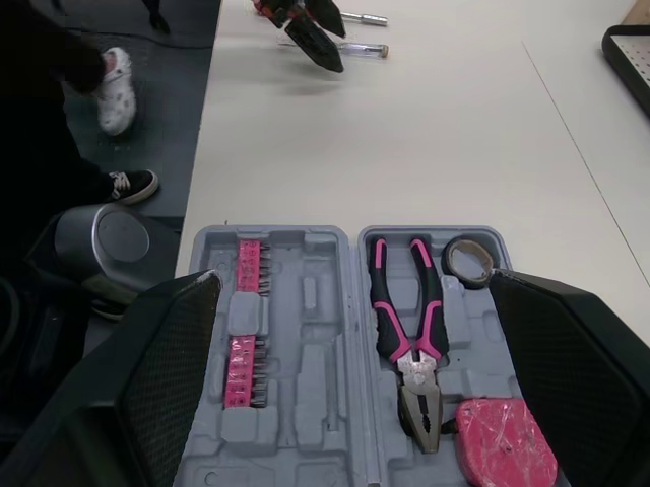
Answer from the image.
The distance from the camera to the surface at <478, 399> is 23.4cm.
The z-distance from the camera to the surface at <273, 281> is 28.0cm.
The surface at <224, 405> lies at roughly 22.8cm from the camera.
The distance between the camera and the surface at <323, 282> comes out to 28.0cm.
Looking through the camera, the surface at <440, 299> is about 26.4cm away.
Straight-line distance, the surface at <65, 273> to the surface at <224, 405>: 23.3cm.
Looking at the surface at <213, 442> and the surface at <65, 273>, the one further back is the surface at <65, 273>.
